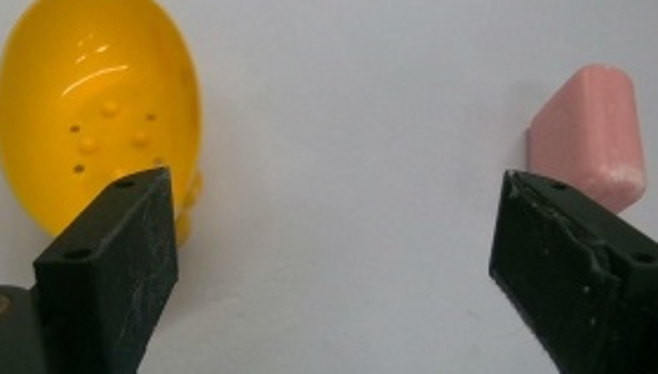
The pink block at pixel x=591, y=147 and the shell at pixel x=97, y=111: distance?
About 21.9 centimetres apart.

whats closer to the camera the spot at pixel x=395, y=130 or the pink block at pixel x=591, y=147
The pink block at pixel x=591, y=147 is the nearer one.

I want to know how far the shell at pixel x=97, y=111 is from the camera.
Around 21.7 centimetres.

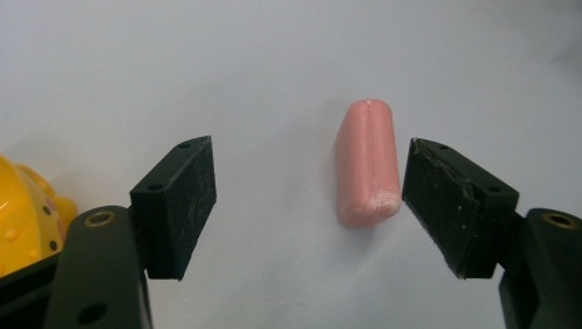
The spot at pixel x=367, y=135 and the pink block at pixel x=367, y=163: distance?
About 1.9 centimetres apart.

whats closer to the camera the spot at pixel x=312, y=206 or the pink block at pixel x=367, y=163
The pink block at pixel x=367, y=163 is the nearer one.

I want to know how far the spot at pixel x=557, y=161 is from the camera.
Around 24.5 centimetres.

